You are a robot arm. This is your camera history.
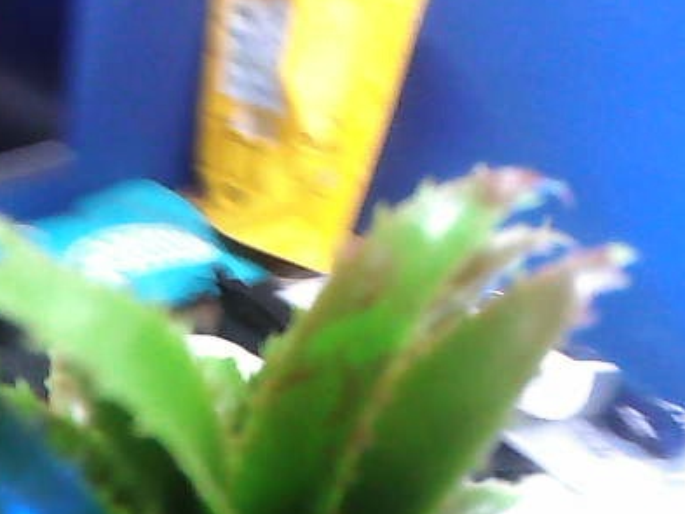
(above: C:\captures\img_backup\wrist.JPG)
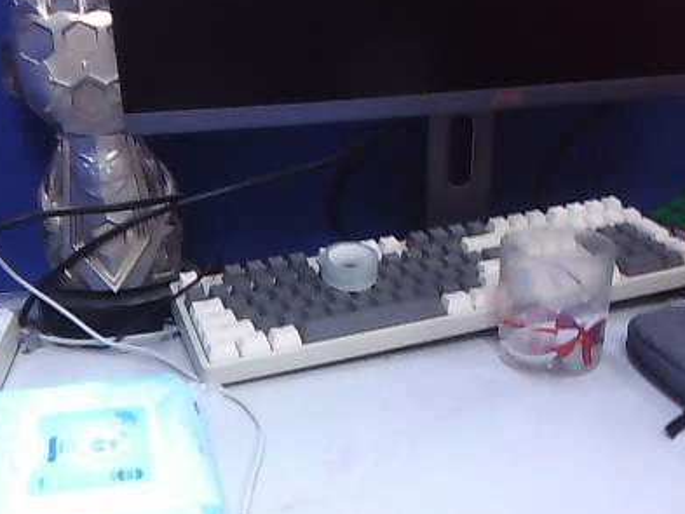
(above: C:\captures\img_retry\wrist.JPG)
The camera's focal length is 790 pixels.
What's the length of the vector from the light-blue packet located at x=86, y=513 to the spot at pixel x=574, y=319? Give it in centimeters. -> 35.2 cm
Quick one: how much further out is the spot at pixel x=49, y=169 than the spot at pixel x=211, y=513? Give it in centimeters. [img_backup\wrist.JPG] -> 36.0 cm
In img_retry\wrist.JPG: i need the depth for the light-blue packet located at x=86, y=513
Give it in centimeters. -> 34.4 cm
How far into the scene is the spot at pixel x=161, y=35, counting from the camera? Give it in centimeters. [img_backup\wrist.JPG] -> 66.0 cm
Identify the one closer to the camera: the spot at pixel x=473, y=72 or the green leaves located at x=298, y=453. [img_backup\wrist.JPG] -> The green leaves located at x=298, y=453
